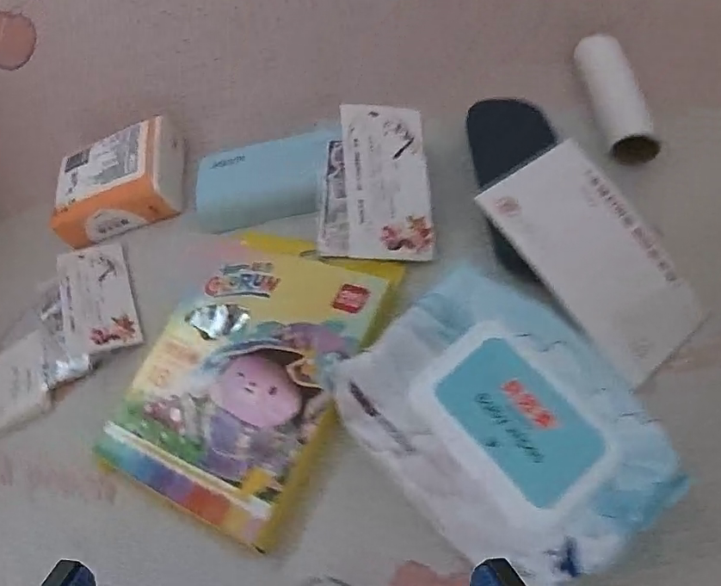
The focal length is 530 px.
Do you think the light blue box located at (264, 181) or the yellow crayon box located at (250, 372) is closer to the camera? Use a full sentence.
Checking the light blue box located at (264, 181) against the yellow crayon box located at (250, 372), the one with less depth is the yellow crayon box.
What's the camera depth reading for the orange box located at (117, 181)? Use a full sentence.
Seen from the camera, the orange box located at (117, 181) lies at a depth of 38.3 centimeters.
Could you tell me how far apart the white envelope located at (590, 246) and the cardboard tube located at (616, 95) really are? Use a full sentence.
The white envelope located at (590, 246) and the cardboard tube located at (616, 95) are 14.2 centimeters apart.
Where along the depth axis is the surface at (367, 305), counting from the camera? Use a full sentence.
The z-distance from the camera to the surface at (367, 305) is 30.9 centimeters.
Tell me which of the white envelope located at (590, 246) and the cardboard tube located at (616, 95) sits nearer to the lens. Use a full sentence.
Comparing the white envelope located at (590, 246) with the cardboard tube located at (616, 95), the nearer to the camera is the white envelope.
So how far away from us is the dark case located at (504, 134) in this picture? Use a full sentence.
The photo places the dark case located at (504, 134) at a depth of 35.1 centimeters.
